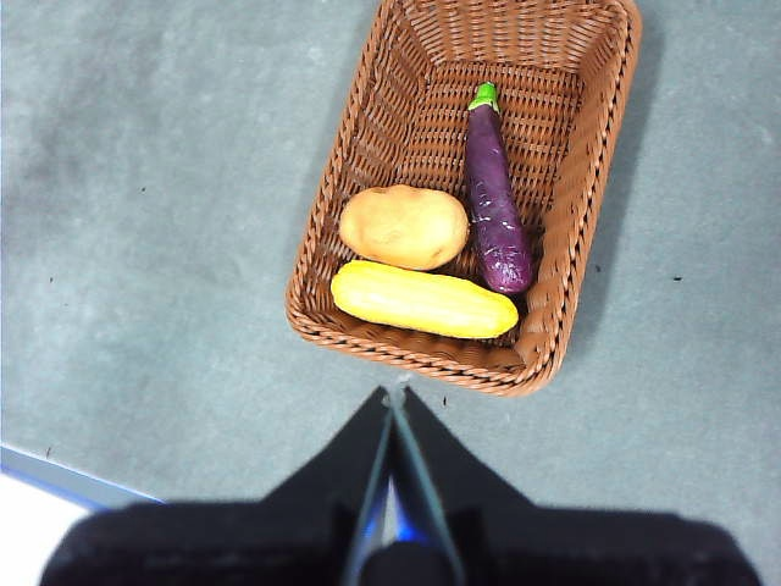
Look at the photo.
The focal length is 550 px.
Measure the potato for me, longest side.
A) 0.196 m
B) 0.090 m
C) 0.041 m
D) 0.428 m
B) 0.090 m
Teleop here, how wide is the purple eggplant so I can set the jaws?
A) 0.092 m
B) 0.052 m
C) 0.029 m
C) 0.029 m
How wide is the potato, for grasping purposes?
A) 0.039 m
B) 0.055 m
B) 0.055 m
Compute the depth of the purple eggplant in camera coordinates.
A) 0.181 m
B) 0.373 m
B) 0.373 m
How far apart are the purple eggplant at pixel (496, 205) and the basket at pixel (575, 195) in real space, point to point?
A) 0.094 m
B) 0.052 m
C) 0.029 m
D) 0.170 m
B) 0.052 m
